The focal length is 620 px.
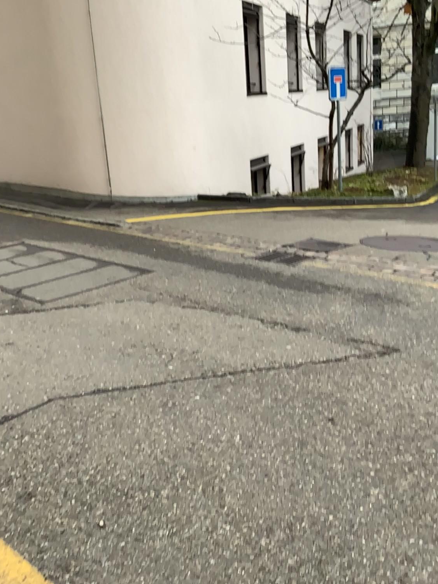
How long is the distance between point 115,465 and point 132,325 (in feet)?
5.43

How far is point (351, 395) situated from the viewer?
324cm

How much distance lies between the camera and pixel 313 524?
89.9 inches

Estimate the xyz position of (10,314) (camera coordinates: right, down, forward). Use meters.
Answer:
(-1.53, 0.16, 4.55)

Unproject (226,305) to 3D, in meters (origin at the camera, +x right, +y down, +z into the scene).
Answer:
(0.05, 0.10, 4.59)

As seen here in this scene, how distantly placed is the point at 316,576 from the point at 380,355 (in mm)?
1876

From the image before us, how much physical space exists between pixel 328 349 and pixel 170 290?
5.13ft

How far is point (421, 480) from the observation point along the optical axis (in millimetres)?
2517

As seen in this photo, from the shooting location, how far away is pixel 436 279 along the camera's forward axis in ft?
16.5

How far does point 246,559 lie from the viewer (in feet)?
6.95

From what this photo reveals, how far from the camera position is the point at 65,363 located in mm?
3702

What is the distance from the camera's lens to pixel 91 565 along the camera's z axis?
2118 mm

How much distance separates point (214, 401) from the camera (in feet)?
10.5

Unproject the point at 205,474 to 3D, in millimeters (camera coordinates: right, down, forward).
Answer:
(-55, 750, 2595)

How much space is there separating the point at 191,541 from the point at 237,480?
398mm

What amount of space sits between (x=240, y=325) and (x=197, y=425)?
131 cm

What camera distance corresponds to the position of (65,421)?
304cm
